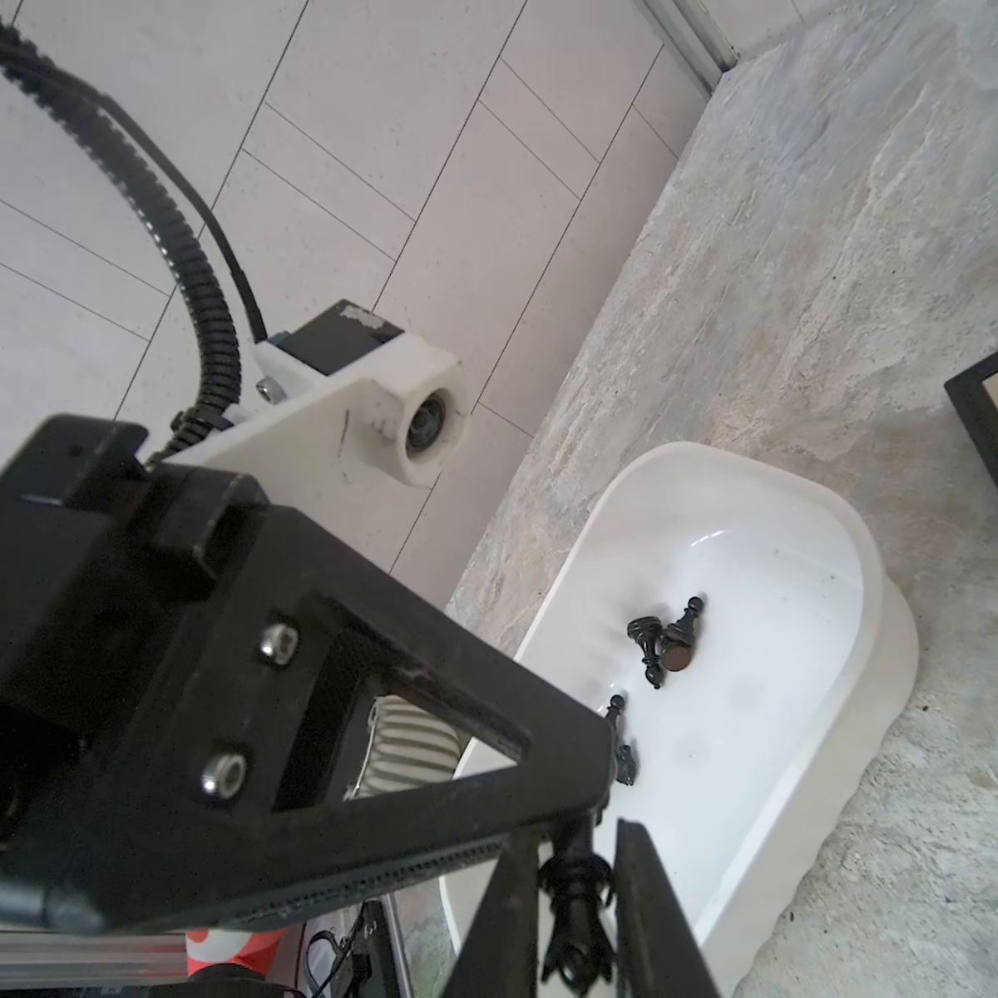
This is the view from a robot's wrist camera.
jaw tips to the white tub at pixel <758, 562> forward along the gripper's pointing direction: 188 millimeters
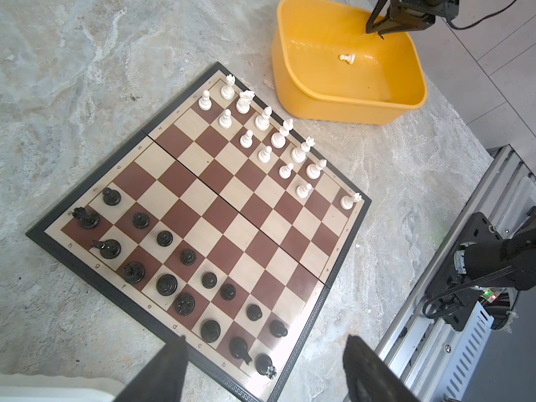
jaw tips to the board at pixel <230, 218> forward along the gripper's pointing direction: 195 millimeters
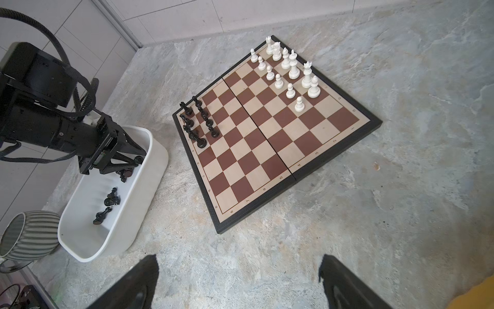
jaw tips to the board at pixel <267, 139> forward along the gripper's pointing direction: 230 millimeters
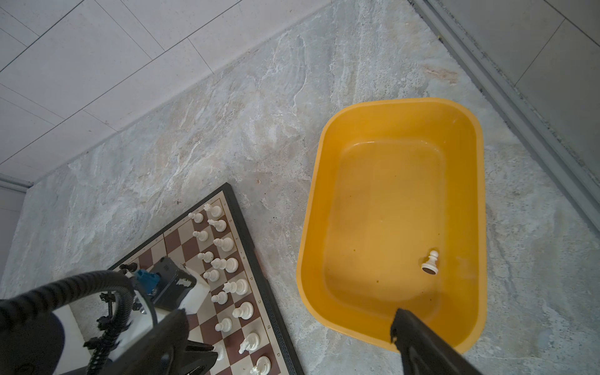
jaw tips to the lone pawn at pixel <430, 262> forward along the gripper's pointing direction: 123 millimeters
